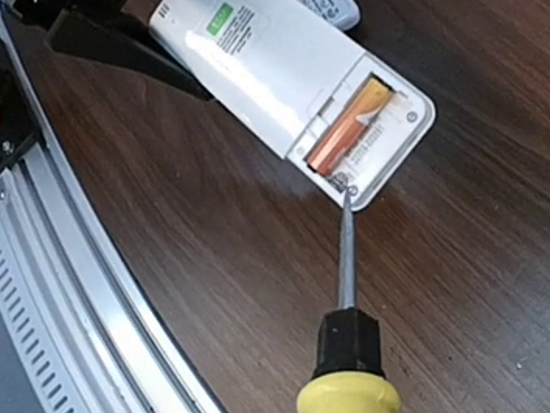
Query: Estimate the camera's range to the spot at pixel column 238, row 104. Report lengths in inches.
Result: Around 8.6 in.
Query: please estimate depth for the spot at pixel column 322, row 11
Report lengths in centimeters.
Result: It's roughly 37.6 cm from the lens.
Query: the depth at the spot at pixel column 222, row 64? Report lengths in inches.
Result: The depth is 8.7 in.
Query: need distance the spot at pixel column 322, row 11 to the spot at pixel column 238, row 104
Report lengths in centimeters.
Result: roughly 19.6 cm
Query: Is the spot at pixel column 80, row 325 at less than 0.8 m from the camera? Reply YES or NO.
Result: YES
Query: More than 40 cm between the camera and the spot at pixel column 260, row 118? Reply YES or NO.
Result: NO
